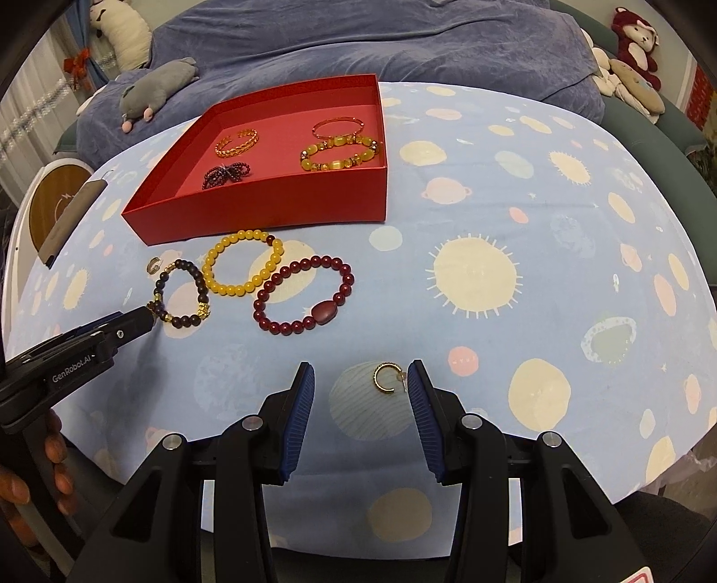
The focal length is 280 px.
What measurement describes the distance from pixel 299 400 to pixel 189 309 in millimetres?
143

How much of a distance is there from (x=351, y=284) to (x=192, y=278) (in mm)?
132

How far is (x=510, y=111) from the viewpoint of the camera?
308 millimetres

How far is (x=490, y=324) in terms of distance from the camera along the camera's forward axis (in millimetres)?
162

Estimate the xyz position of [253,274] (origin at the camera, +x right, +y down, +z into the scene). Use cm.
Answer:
(-7.9, -2.0, 19.5)

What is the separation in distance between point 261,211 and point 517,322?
0.20m

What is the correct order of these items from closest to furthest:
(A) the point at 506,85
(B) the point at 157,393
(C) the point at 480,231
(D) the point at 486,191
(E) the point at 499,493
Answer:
1. (E) the point at 499,493
2. (B) the point at 157,393
3. (C) the point at 480,231
4. (D) the point at 486,191
5. (A) the point at 506,85

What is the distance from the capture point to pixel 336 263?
18.9cm

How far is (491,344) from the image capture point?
0.16m

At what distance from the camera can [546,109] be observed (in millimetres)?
328

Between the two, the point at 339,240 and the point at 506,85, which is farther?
the point at 506,85

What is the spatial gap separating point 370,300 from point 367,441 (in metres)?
0.09

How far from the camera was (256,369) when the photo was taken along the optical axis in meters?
0.16

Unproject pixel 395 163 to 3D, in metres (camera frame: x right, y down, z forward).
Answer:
(0.035, -0.134, 0.243)

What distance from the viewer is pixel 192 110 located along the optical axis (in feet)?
2.25

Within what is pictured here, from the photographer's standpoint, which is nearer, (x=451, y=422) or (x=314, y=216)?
(x=451, y=422)

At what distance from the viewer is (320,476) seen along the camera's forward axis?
129 mm

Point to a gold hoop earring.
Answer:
(389, 377)
